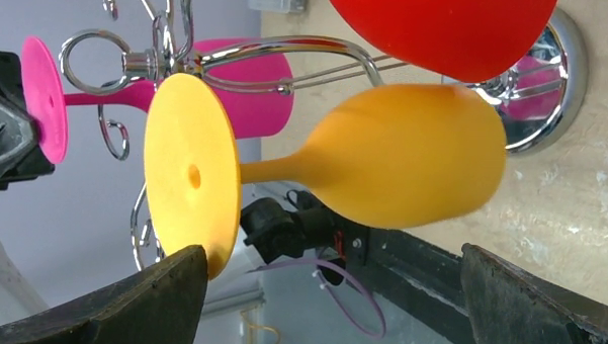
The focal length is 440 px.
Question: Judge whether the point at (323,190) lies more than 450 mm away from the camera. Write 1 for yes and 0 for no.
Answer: 0

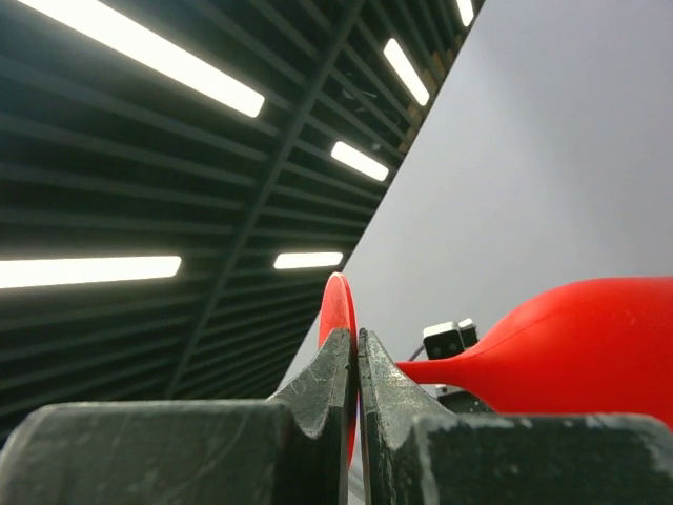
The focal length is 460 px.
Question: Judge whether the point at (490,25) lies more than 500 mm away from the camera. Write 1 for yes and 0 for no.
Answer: 1

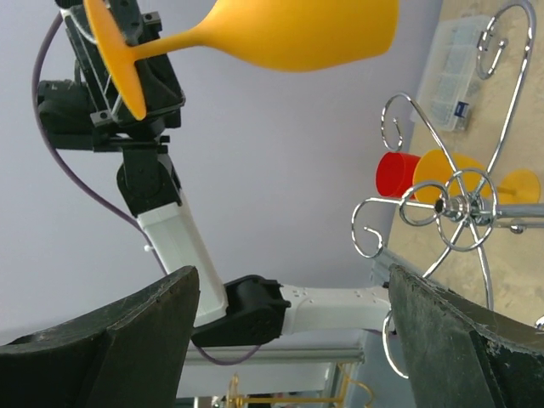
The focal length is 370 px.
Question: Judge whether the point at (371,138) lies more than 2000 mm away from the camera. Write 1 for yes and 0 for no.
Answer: 0

